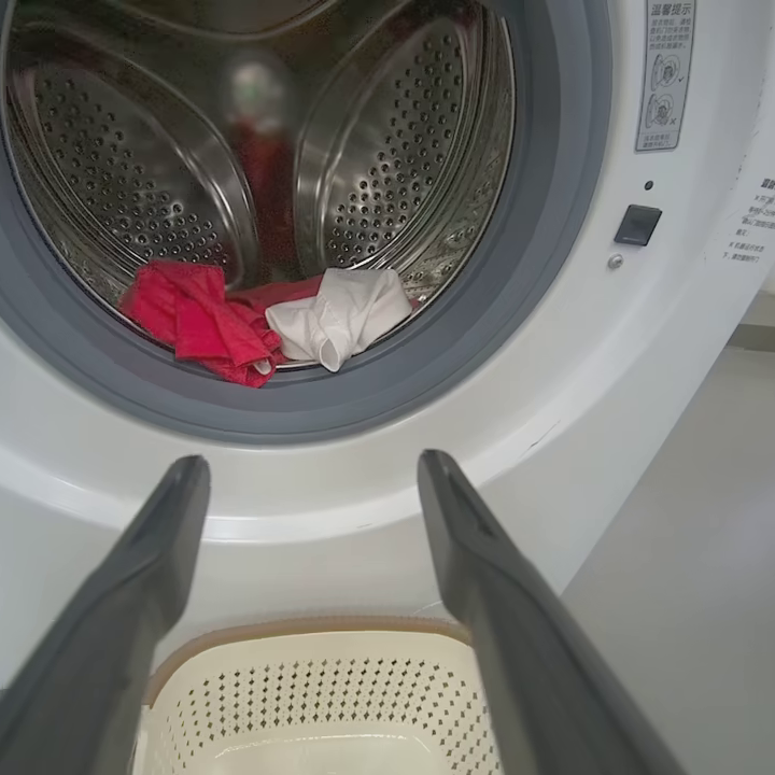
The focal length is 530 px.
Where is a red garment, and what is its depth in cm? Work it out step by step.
Location: (213, 326)
Endpoints: (132, 283), (279, 349)
Span in pixels = sqrt((279 - 132)^2 + (349 - 283)^2) = 161 px
Actual span: about 12.1 cm
Depth = focal length * actual span / span in pixels = 530 * 12.1 / 161 = 39.8 cm
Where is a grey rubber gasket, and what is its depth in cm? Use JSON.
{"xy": [318, 405], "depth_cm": 35.9}
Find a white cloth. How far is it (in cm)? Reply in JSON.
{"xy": [327, 324], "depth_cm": 40.2}
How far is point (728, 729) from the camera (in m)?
0.523
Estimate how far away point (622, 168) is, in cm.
27.7
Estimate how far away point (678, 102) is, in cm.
25.8
